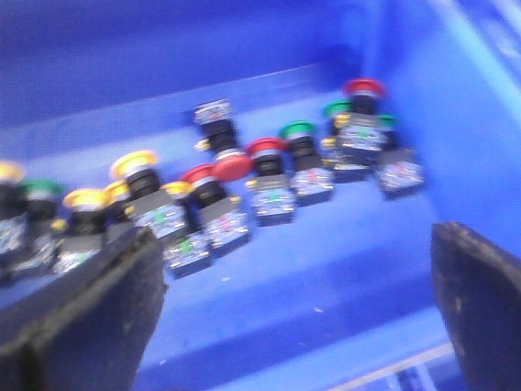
What lateral offset separates the blue bin located at (121, 39) from the gripper's fingertips? Answer in centimetres. No need to be exact. Answer in a sentence.

The left/right gap between the gripper fingers and the blue bin located at (121, 39) measures 15cm to the left.

Find the distance between the blue bin located at (121, 39) and the camera. Answer in centimetres. No need to be exact. Answer in a sentence.

From the lens, the blue bin located at (121, 39) is about 40cm away.

